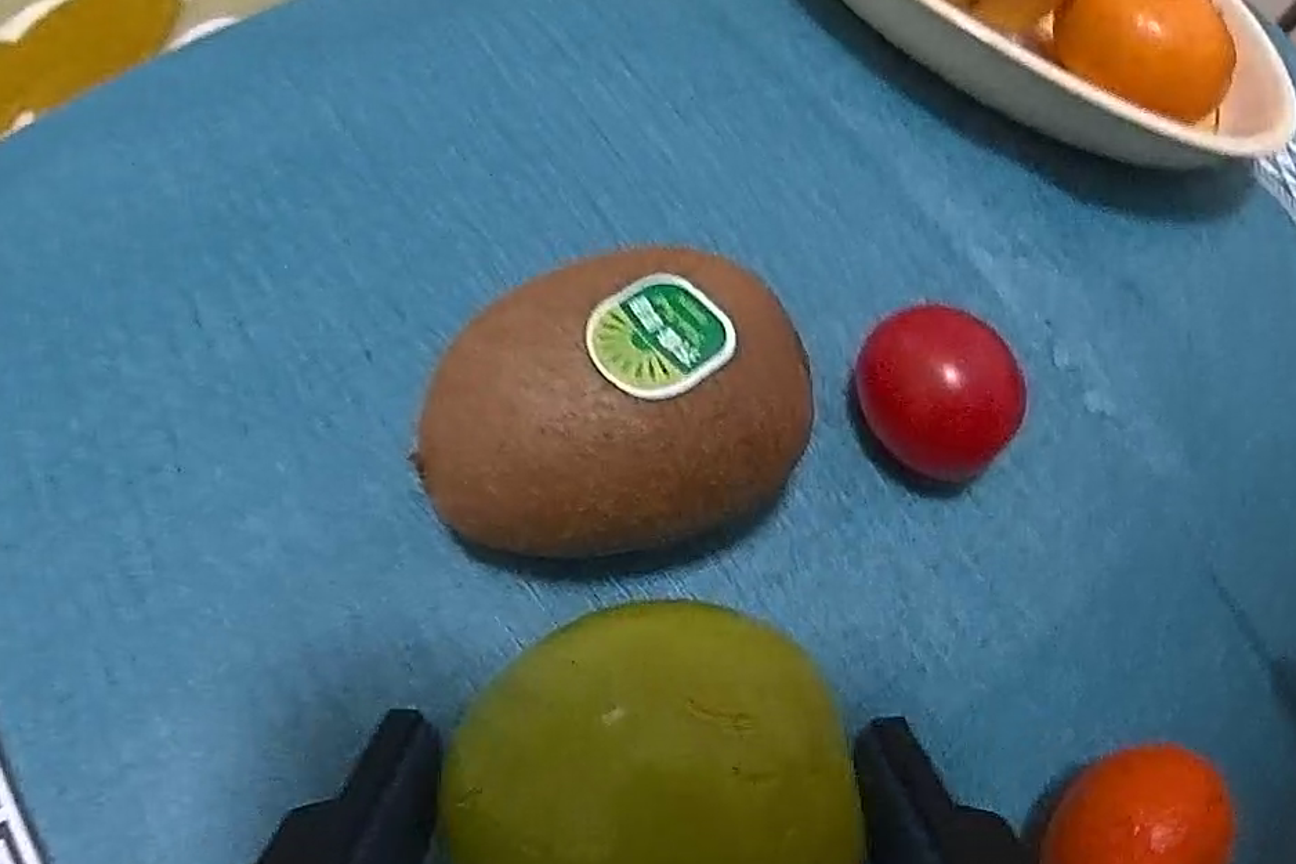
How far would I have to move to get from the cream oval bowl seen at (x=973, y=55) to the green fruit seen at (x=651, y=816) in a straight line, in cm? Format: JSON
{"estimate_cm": 18.9}
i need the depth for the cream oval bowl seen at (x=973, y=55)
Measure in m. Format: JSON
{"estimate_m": 0.179}
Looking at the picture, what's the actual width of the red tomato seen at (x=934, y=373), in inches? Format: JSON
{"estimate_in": 1.2}
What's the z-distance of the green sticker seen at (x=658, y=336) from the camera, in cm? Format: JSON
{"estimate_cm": 11.9}
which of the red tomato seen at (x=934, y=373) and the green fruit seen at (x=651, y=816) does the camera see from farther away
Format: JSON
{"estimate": "red tomato"}
